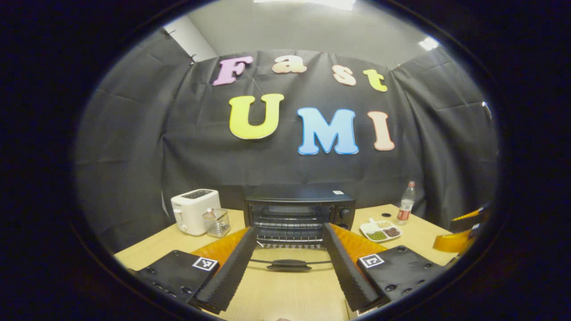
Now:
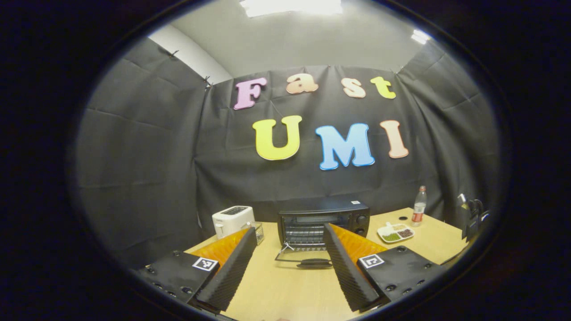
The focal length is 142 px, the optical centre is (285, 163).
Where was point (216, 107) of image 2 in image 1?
[194, 82]
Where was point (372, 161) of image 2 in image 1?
[355, 150]
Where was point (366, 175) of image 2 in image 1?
[347, 165]
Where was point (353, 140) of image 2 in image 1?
[338, 126]
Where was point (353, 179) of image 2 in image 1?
[333, 167]
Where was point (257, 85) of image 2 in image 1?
[241, 63]
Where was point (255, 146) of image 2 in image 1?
[229, 123]
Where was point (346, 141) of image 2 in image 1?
[329, 126]
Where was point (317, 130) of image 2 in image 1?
[299, 111]
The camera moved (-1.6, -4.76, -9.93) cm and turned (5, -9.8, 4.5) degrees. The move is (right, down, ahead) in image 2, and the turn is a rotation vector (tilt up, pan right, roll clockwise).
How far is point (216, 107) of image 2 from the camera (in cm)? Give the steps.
Match in image 1: (194, 82)
Lens distortion: too large to triangulate
Depth by eye ≈ 109.8 cm
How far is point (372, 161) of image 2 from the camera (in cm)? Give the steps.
Match in image 1: (355, 150)
Lens distortion: too large to triangulate
Depth by eye ≈ 82.1 cm
